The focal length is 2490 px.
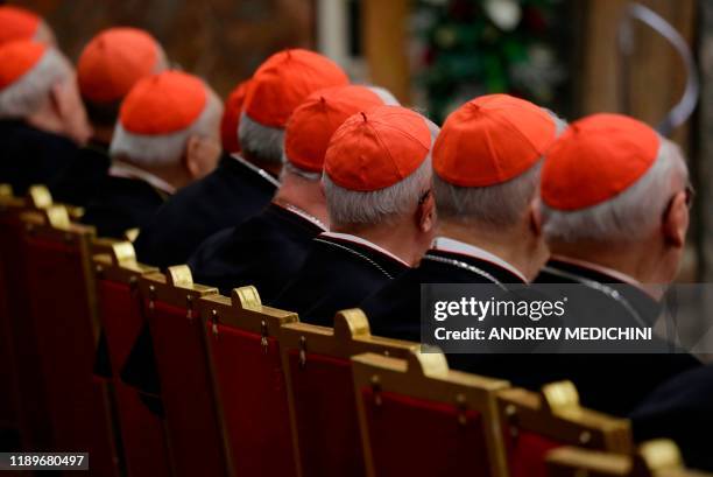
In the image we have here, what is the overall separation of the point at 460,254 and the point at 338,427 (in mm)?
472

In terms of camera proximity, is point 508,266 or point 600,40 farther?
point 600,40

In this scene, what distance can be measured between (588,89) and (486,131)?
13073mm

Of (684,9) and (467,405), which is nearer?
(467,405)

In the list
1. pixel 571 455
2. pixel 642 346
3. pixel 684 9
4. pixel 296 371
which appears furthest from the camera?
pixel 684 9

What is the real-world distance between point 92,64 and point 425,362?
20.5ft

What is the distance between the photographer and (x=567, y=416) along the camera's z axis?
3.91 m

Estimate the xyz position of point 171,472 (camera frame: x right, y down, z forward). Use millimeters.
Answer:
(-525, 666, 7090)

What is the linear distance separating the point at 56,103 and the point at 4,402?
183 centimetres

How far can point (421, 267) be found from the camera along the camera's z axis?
5.45 m

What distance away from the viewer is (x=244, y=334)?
19.1ft

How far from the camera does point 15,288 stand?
992 cm

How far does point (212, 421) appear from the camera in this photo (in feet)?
21.1

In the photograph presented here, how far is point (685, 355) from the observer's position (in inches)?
180

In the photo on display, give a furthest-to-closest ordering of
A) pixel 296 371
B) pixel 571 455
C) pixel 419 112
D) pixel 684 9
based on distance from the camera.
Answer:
pixel 684 9
pixel 419 112
pixel 296 371
pixel 571 455

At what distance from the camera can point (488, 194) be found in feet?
17.9

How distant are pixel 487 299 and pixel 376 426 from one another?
0.64m

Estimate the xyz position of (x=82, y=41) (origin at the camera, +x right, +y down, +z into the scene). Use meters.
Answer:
(-1.98, -1.42, 18.05)

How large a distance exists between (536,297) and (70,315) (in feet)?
12.1

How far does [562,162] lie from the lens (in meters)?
4.96

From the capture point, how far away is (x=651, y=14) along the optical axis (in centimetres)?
1728

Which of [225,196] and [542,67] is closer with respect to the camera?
[225,196]

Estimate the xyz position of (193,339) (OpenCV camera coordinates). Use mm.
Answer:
(-417, 260, 6398)
